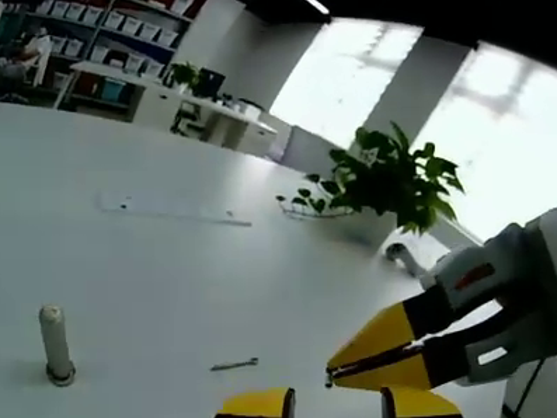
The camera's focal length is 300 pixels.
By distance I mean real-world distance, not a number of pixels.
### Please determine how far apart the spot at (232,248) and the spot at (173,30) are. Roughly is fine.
approximately 5.1 meters

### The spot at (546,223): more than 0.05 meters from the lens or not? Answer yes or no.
yes

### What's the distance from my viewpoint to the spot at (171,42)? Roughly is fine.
approximately 4.2 meters

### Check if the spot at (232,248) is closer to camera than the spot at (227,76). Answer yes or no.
yes

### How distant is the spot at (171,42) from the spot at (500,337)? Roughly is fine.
approximately 5.3 meters

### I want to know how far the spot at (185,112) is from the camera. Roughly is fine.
approximately 4.1 meters

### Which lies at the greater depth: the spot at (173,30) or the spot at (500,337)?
the spot at (173,30)

